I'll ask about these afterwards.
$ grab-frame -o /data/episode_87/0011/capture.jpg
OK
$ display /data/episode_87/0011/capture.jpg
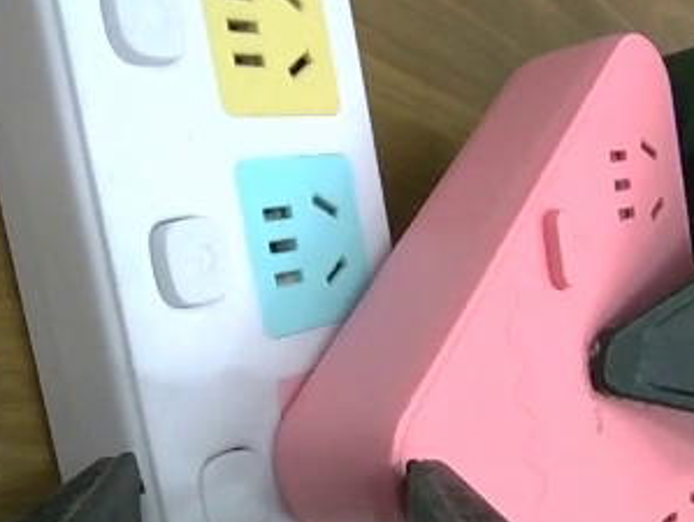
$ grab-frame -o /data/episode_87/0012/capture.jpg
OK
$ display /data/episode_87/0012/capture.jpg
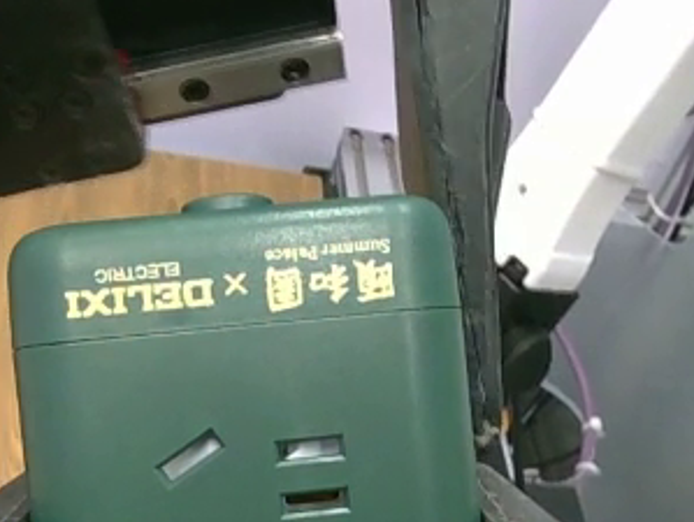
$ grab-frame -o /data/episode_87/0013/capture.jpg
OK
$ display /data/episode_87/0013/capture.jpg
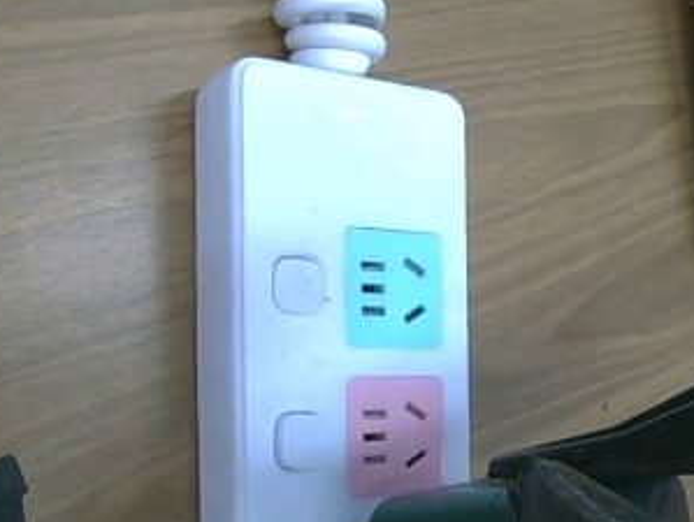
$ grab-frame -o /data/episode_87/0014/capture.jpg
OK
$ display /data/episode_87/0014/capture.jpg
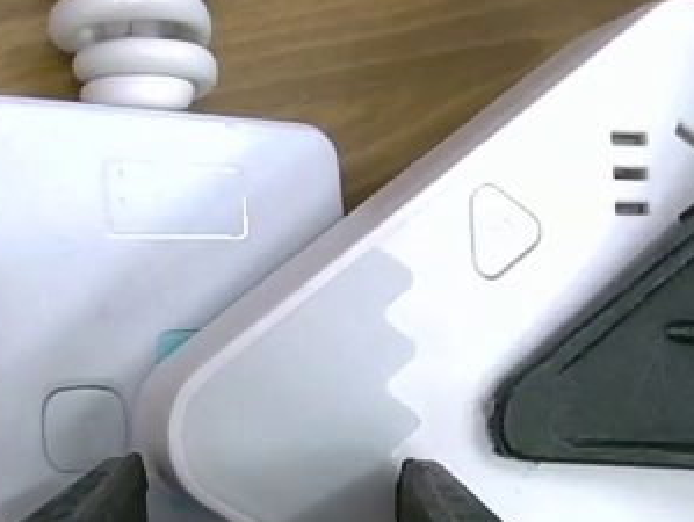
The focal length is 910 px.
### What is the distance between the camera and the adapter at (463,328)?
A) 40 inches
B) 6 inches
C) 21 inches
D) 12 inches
B

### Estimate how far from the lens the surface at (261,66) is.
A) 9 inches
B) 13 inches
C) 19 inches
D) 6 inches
A

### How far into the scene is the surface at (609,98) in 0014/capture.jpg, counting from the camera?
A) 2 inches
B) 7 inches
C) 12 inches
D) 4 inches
B

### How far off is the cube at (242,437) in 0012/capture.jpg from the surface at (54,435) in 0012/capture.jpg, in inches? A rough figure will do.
1 inch

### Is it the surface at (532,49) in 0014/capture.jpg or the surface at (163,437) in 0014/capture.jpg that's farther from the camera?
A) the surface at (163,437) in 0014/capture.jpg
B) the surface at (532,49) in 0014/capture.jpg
B

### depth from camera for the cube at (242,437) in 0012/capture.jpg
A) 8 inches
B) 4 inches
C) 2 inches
B

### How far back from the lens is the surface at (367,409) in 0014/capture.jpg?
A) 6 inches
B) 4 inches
A

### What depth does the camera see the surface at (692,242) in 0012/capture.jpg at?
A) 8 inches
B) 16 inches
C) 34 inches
C

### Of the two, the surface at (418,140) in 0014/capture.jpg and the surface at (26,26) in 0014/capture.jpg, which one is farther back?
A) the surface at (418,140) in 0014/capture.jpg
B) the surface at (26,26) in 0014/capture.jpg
A

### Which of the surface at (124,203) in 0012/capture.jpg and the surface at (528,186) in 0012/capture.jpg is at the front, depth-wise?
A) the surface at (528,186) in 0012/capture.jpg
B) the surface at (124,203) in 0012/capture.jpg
A

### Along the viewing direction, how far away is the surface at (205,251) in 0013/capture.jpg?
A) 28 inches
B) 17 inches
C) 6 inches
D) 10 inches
D

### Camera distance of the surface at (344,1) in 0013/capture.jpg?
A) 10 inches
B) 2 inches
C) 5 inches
A

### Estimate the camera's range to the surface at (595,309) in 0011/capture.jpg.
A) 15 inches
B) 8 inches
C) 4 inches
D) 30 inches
B

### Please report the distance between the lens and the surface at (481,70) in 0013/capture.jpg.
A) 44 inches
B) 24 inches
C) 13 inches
C

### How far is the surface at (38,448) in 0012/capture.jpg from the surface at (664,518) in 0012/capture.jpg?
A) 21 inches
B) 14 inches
A

